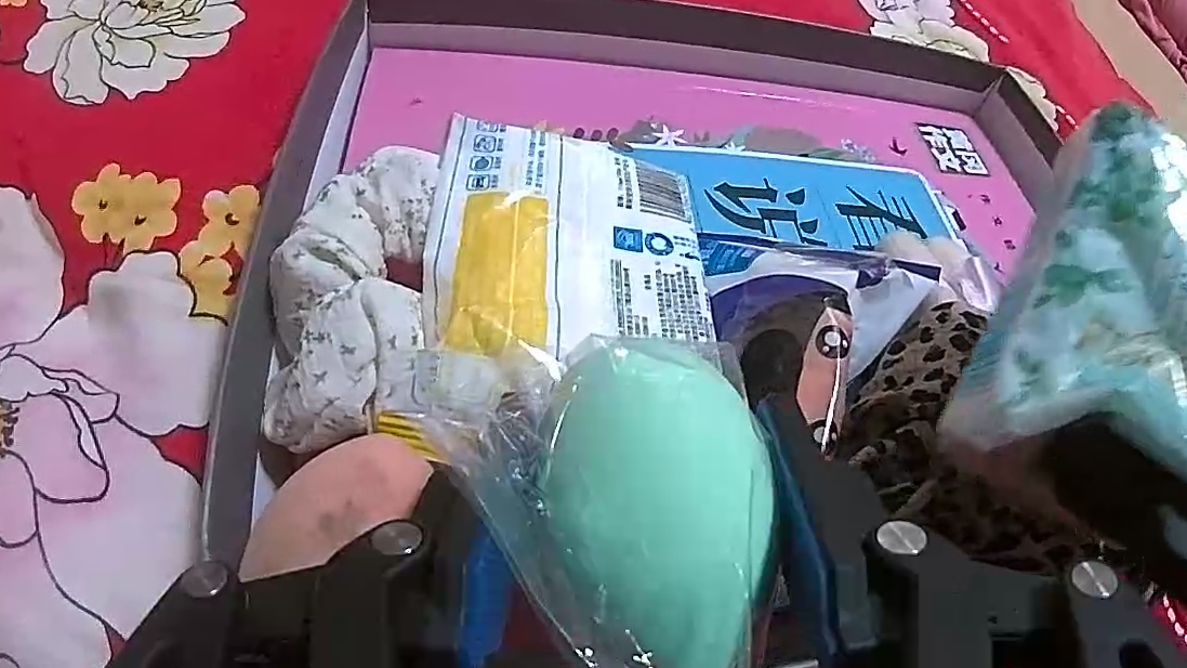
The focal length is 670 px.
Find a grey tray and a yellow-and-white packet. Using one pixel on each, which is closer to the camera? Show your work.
Grey tray: pixel (660, 14), depth ≈ 25.4 cm
Yellow-and-white packet: pixel (552, 241), depth ≈ 15.8 cm
Comparison: 15.8 < 25.4
Answer: yellow-and-white packet
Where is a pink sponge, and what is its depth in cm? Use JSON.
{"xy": [335, 512], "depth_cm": 8.7}
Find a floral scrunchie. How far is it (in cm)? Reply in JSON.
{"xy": [346, 306], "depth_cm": 12.0}
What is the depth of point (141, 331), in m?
0.137
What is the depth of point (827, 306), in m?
0.154
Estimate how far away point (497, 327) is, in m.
0.127
